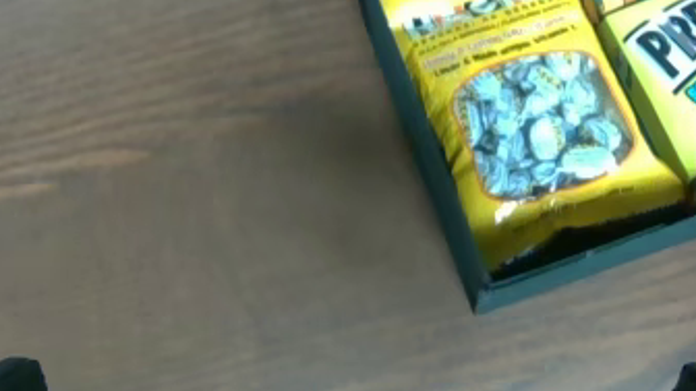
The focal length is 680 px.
3D dist the point at (547, 191) to the point at (574, 152) - 2.4cm
estimated depth of the point at (547, 191) - 33.4cm
deeper of the point at (591, 259) and the point at (301, 274) - the point at (301, 274)
the point at (574, 152) camera depth - 33.3cm
camera depth of the point at (228, 278) - 37.8cm
